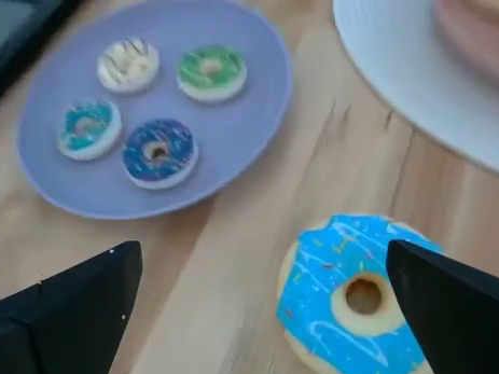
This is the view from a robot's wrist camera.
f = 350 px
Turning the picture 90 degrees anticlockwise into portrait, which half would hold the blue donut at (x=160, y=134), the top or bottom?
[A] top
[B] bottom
[B]
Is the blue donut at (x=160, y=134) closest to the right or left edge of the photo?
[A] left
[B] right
[A]
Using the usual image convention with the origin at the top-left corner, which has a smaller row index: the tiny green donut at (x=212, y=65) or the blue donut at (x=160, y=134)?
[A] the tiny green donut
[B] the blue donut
[A]
